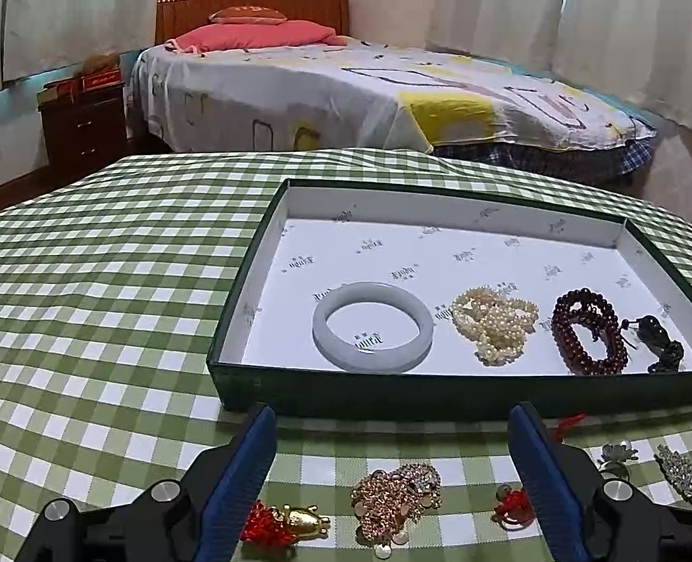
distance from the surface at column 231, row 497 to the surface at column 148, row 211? Estimated: 34.7 centimetres.
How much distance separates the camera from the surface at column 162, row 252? Looks like 29.7 centimetres.
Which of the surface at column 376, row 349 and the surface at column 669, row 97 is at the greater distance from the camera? I'd go with the surface at column 669, row 97.
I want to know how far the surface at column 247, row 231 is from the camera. It's about 32.6 centimetres away.
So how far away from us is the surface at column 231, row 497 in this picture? Depth: 7.9 centimetres.
